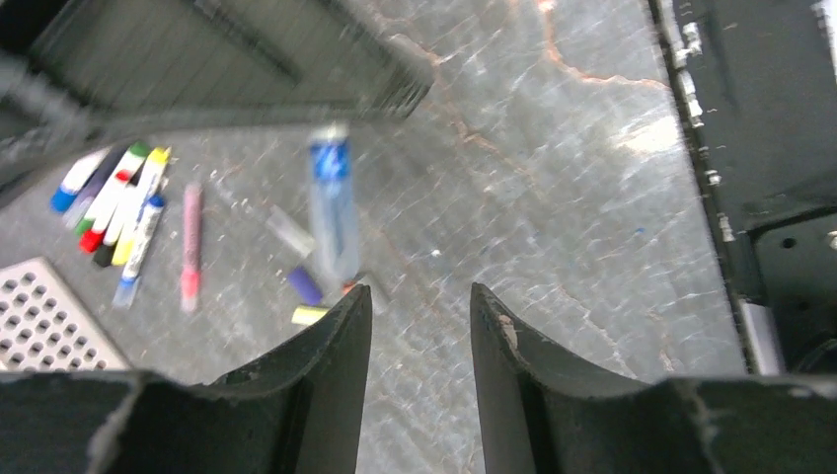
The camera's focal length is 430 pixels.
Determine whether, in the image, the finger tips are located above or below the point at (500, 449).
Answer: In the image, the finger tips are above the point at (500, 449).
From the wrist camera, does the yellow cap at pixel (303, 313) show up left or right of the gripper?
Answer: Left, I think.
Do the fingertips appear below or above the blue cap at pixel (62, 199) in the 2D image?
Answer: In the 2D image, the fingertips are below the blue cap at pixel (62, 199).
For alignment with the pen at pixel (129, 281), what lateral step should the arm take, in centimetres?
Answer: From here, 26.4 cm to the left.
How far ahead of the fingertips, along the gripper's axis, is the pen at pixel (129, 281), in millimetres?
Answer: Roughly 134 mm ahead of the tips.
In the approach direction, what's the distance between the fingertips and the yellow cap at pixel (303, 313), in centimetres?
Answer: The yellow cap at pixel (303, 313) is 9.1 cm ahead.
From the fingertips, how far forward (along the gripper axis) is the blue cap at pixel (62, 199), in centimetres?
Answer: 17.7 cm ahead.
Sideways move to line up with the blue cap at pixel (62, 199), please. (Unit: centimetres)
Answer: Around 30.8 cm to the left.
